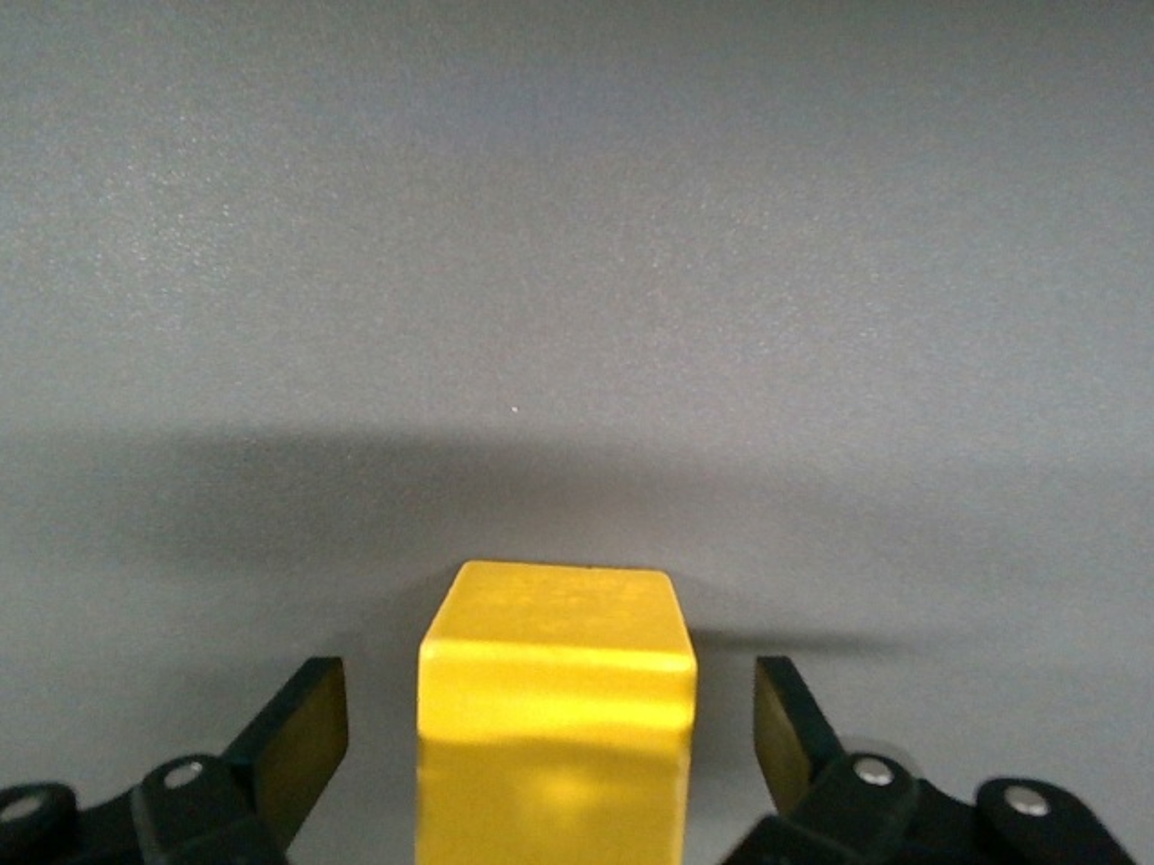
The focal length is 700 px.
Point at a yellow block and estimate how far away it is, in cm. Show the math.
Pixel: (559, 671)
Edges: (418, 713), (692, 716)
Size in the image = sqrt((692 - 418)^2 + (716 - 713)^2) = 274 px
Actual size ≈ 4.7 cm
Distance = focal length * actual size / size in the image = 700 * 4.7 / 274 = 12.0 cm
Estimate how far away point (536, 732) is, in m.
0.120
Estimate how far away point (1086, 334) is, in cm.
16.6
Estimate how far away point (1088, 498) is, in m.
0.170
